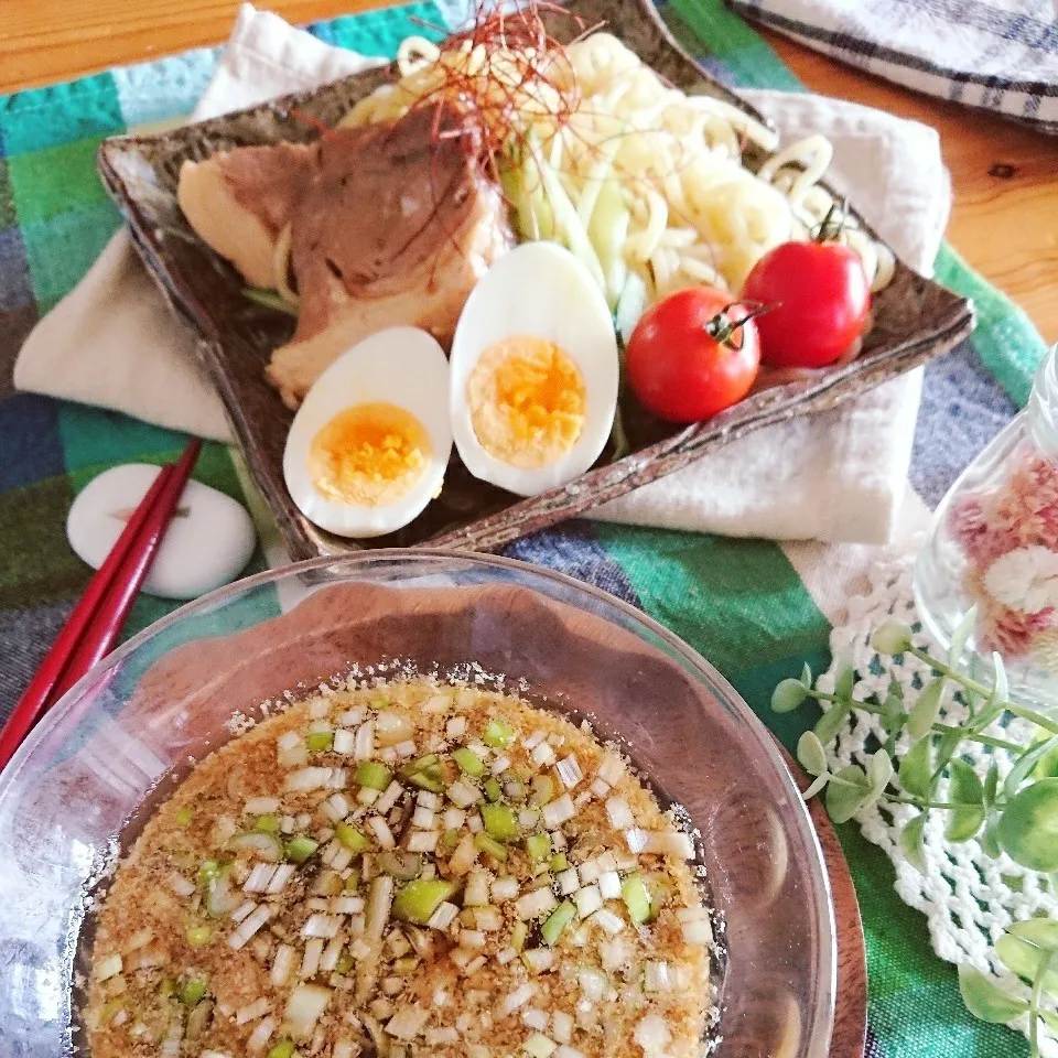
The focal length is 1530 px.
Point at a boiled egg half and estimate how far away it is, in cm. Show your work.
Pixel: (533, 370)
Edge pixels: (522, 494), (544, 243)
Size in pixels = sqrt((544 - 522)^2 + (494 - 243)^2) = 252 px
Real size: about 5.7 cm
Distance from the camera = focal length * real size / size in pixels = 1530 * 5.7 / 252 = 34.6 cm
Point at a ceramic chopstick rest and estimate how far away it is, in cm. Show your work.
Pixel: (187, 536)
Edge pixels: (73, 505), (249, 556)
Size in pixels = sqrt((249 - 73)^2 + (556 - 505)^2) = 183 px
Real size: about 4.0 cm
Distance from the camera = focal length * real size / size in pixels = 1530 * 4.0 / 183 = 33.4 cm
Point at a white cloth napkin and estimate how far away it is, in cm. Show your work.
Pixel: (709, 494)
Edge pixels: (67, 295), (920, 381)
Size in pixels = sqrt((920 - 67)^2 + (381 - 295)^2) = 857 px
Real size: about 20.2 cm
Distance from the camera = focal length * real size / size in pixels = 1530 * 20.2 / 857 = 36.1 cm
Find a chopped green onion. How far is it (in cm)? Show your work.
Pixel: (421, 899)
Edge pixels: (393, 916), (453, 882)
Size in pixels = sqrt((453 - 393)^2 + (916 - 882)^2) = 69 px
Real size: about 1.3 cm
Distance from the camera = focal length * real size / size in pixels = 1530 * 1.3 / 69 = 28.8 cm
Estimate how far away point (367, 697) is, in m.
0.317
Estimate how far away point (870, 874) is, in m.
0.300
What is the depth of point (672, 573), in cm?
34.3
